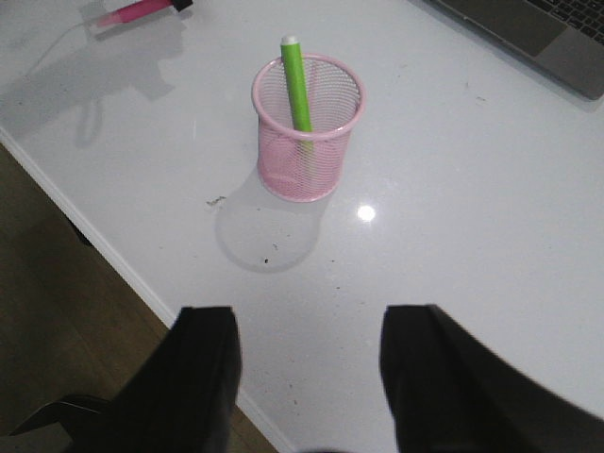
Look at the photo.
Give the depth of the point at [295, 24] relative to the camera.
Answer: 558 mm, roughly.
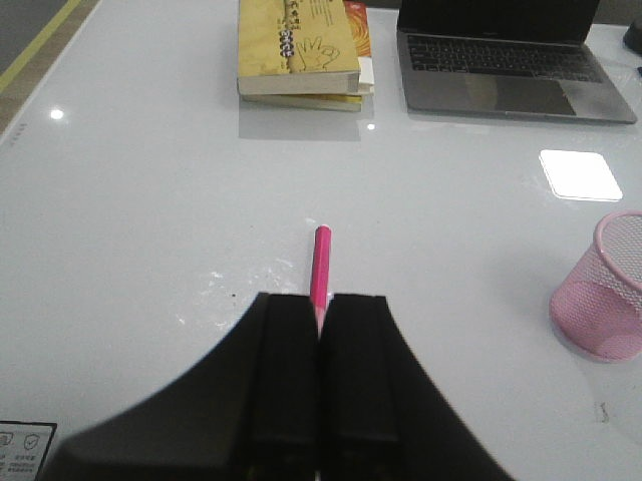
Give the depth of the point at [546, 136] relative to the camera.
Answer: 628 mm, roughly.
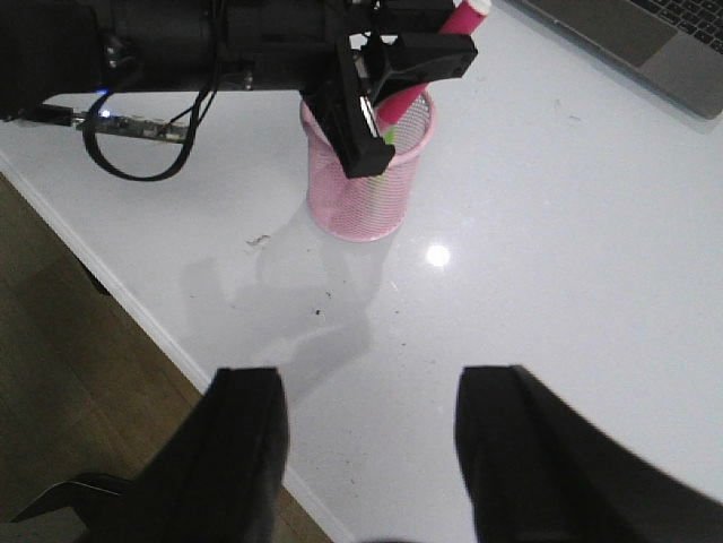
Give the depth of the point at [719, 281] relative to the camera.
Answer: 440 mm, roughly.
